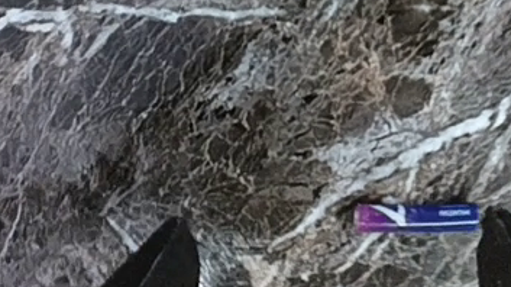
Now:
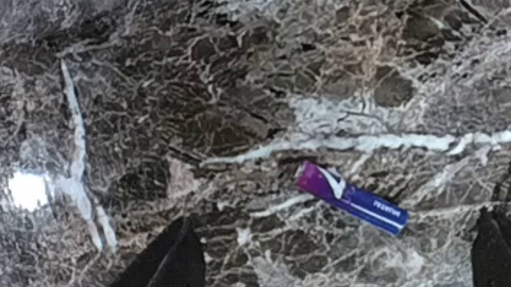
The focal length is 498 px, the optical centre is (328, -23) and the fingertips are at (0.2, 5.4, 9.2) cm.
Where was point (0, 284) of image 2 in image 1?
out of view
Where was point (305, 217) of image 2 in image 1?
[385, 251]
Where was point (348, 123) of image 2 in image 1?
[382, 149]
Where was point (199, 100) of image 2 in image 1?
[238, 195]
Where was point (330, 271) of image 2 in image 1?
out of view
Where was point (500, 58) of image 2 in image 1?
[501, 8]
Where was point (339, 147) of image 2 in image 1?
[384, 175]
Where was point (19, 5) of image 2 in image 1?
[48, 187]
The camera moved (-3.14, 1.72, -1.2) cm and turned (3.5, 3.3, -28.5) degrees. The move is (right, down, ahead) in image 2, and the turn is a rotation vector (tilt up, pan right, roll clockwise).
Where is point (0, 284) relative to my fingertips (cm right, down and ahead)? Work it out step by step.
Match in image 1: out of view, so can't triangulate
Depth by eye ≈ 13.2 cm
Right of the camera ≈ -12.2 cm
Down from the camera ≈ 11.4 cm
From the fingertips = (right, down, depth) − fingertips = (-12.2, 11.4, 13.2) − (0.2, 5.4, 9.2) = (-12.4, 6.0, 4.0) cm
Would the fingertips close on that exact spot? no
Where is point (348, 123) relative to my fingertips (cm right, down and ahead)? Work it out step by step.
Match in image 1: (382, 149)
Lens distortion: small
Without the rotation = (382, 149) rotated by (-3.5, -3.3, 28.5) degrees = (257, 181)
Parallax in x = 257 − 348 = -91 px
Pixels from centre = 257 − 328 = -71 px
Depth = (focal length × move right − pixels from centre × move ahead) / parallax = (498 × (-3.14) − (-71) × (-1.2)) / (-91) = (-1563.72 − 85.2) / (-91) = -1648.92 / (-91) = 18.1 cm
Right of the camera ≈ 0.8 cm
Down from the camera ≈ 5.5 cm
From the fingertips = (right, down, depth) − fingertips = (0.8, 5.5, 18.1) − (0.2, 5.4, 9.2) = (0.6, 0.1, 8.9) cm
Would the fingertips close on that exact spot? no
